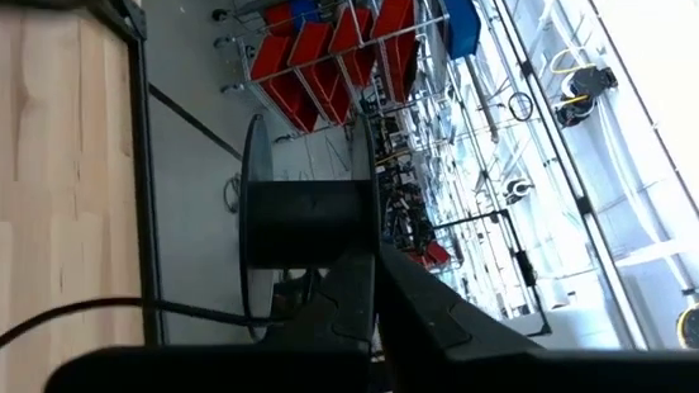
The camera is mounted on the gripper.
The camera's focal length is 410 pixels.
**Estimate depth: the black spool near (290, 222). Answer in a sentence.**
From the lens, the black spool near (290, 222) is about 117 millimeters away.

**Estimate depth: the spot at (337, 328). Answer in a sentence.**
From the lens, the spot at (337, 328) is about 62 millimeters away.

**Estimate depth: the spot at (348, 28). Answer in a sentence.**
From the lens, the spot at (348, 28) is about 3008 millimeters away.

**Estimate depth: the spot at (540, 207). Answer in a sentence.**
From the lens, the spot at (540, 207) is about 3987 millimeters away.

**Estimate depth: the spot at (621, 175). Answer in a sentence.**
From the lens, the spot at (621, 175) is about 3632 millimeters away.

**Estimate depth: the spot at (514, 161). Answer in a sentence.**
From the lens, the spot at (514, 161) is about 4151 millimeters away.

